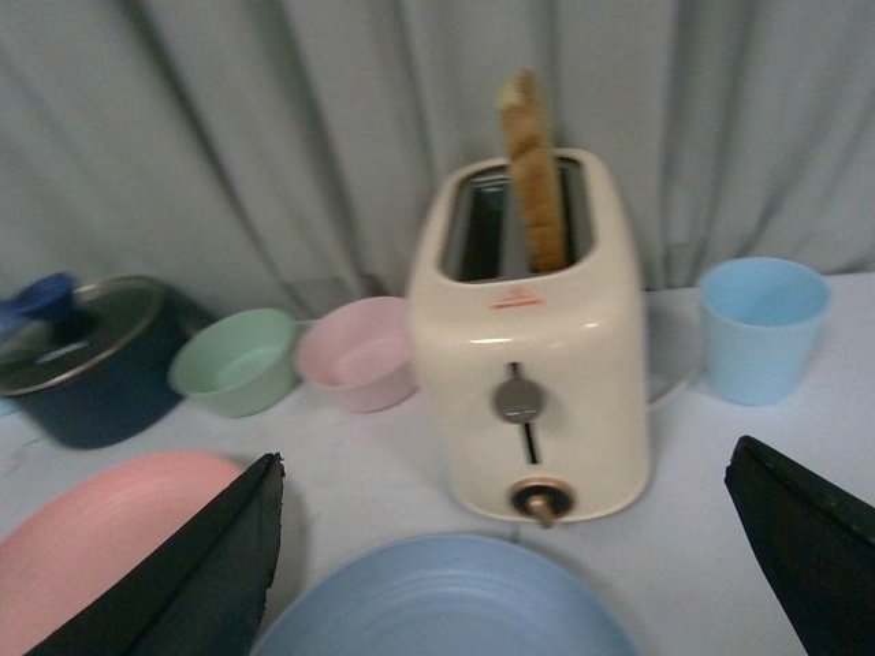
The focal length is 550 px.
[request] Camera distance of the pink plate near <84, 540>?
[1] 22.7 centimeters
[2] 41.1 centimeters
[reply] 2
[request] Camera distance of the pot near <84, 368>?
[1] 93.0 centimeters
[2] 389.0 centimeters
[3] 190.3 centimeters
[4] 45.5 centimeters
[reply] 4
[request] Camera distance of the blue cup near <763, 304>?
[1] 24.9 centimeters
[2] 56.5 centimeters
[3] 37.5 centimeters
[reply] 3
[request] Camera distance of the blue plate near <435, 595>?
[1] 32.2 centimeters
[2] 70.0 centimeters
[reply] 1
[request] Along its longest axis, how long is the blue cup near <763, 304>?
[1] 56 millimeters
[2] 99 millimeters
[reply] 2
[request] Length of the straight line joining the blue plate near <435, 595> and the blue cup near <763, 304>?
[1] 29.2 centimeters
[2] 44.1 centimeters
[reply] 1
